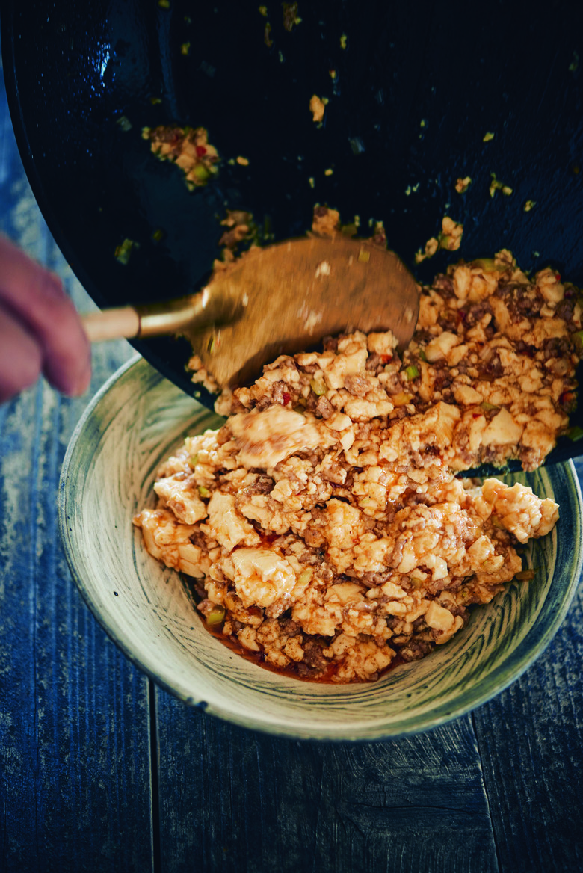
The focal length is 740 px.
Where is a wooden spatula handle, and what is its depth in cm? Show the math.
Location: (112, 324)
Endpoints: (84, 327), (139, 321)
Size in pixels = sqrt((139 - 84)^2 + (327 - 321)^2) = 55 px
Actual size ≈ 2.3 cm
Depth = focal length * actual size / size in pixels = 740 * 2.3 / 55 = 30.9 cm
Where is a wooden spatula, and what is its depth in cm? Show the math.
Location: (277, 304)
Endpoints: (92, 341), (414, 280)
Size in pixels = sqrt((414 - 92)^2 + (341 - 280)^2) = 328 px
Actual size ≈ 16.1 cm
Depth = focal length * actual size / size in pixels = 740 * 16.1 / 328 = 36.3 cm
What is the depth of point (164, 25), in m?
0.326
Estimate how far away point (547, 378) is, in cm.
34.9
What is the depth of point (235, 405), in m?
0.378
